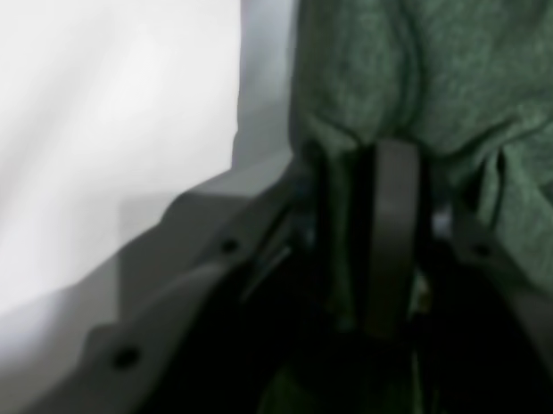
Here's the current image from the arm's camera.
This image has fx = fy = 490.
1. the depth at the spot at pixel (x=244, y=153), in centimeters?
13.1 centimeters, roughly.
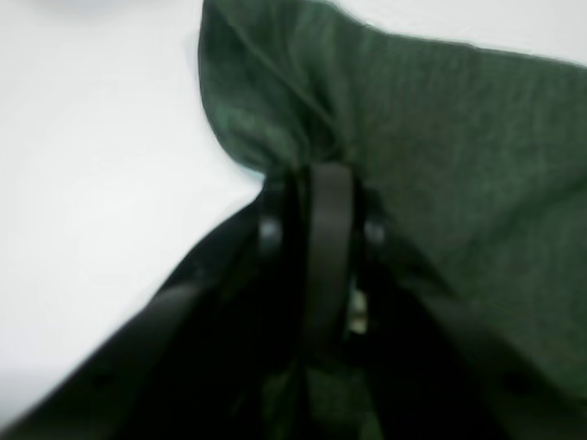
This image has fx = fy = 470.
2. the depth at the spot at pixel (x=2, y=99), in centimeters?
12.6 centimeters, roughly.
